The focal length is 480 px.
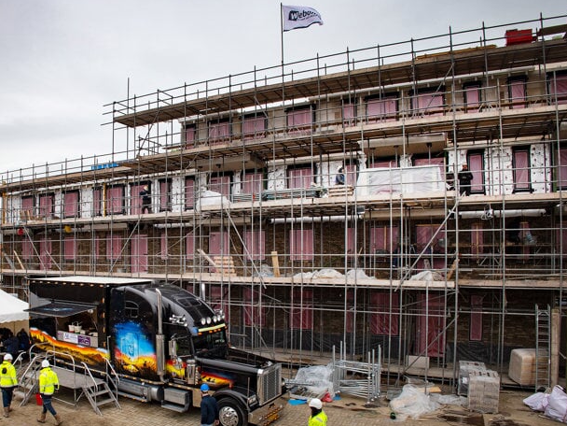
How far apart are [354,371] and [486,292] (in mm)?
5707

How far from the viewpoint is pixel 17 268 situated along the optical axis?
89.2 feet

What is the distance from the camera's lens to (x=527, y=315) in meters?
16.5

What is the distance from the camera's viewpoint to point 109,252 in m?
23.4

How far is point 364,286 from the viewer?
51.5 feet

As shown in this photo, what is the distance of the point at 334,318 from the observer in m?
18.8

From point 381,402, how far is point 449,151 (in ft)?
31.0

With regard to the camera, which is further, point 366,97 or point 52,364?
point 366,97

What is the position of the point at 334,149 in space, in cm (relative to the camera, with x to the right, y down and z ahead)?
(194, -246, 1923)

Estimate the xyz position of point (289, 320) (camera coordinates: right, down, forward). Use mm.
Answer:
(207, 4361, 19307)

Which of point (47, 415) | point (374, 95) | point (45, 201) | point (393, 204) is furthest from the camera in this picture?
point (45, 201)

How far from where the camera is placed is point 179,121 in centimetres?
2297

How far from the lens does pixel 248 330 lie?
19.8m

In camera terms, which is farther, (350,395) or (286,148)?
(286,148)

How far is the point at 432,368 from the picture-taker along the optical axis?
16324mm

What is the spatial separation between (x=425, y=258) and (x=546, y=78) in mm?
7256

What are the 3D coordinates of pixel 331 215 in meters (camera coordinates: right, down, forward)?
(1.80, 0.10, 18.76)

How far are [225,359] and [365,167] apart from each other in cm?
964

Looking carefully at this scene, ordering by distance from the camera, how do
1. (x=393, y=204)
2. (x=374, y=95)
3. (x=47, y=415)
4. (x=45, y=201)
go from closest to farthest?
(x=47, y=415), (x=393, y=204), (x=374, y=95), (x=45, y=201)

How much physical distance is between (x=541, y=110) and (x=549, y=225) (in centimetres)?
397

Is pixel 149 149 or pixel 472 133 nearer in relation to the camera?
pixel 472 133

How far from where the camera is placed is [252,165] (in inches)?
803

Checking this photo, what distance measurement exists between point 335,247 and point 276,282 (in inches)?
137
